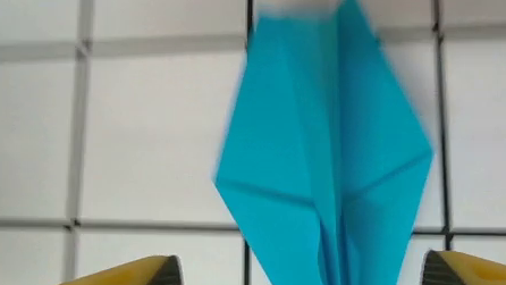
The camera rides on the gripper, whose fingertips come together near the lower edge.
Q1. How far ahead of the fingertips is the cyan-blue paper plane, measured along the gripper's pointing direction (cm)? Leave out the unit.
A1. 12.0

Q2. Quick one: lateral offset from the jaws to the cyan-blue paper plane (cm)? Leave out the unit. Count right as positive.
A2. 1.5

